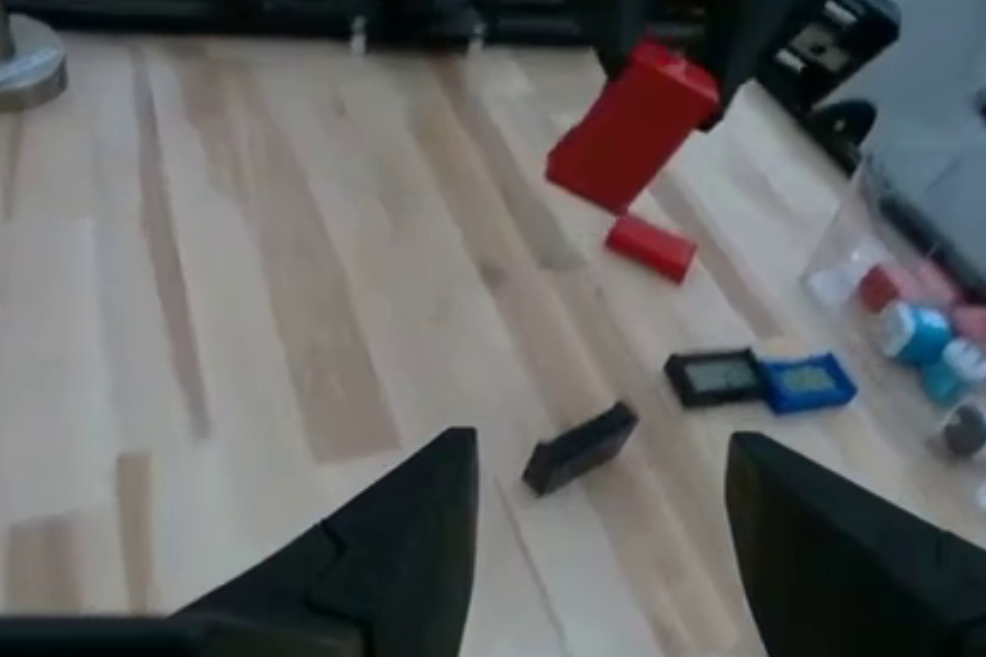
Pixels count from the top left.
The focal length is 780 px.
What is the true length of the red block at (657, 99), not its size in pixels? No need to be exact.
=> ~6 cm.
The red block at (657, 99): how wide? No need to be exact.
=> ~3 cm.
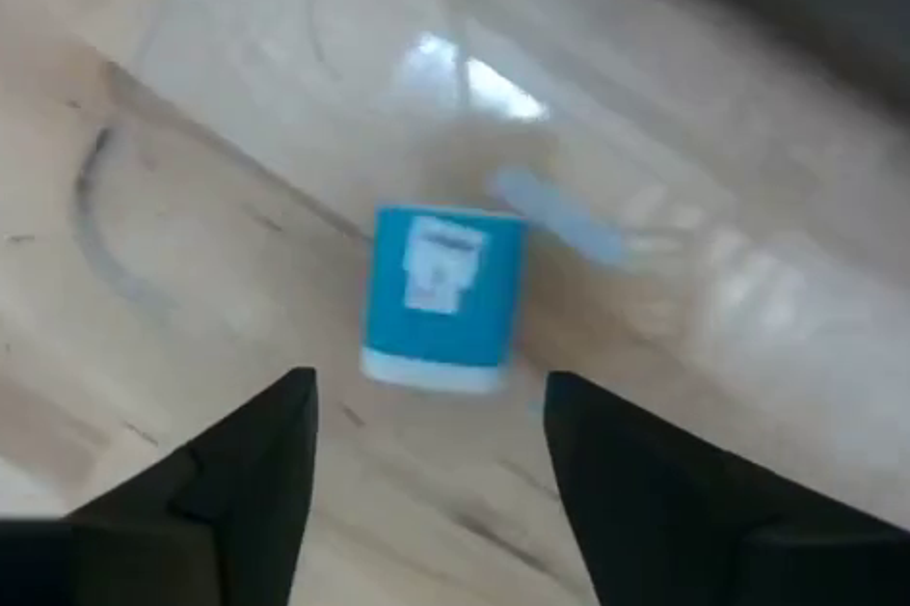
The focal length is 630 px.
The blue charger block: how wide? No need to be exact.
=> ~3 cm.
